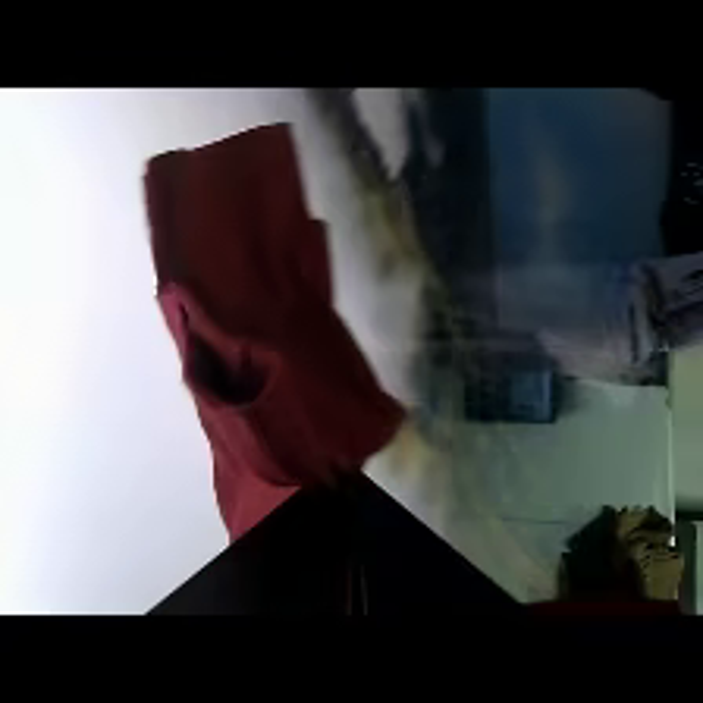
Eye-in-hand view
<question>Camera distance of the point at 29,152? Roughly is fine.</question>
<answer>Its depth is about 30 cm.</answer>
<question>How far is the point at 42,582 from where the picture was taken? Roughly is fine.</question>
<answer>That's 31 cm.</answer>
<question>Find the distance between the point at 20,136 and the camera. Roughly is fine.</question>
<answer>The depth is 29 cm.</answer>
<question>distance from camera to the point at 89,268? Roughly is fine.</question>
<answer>Maybe 32 cm.</answer>
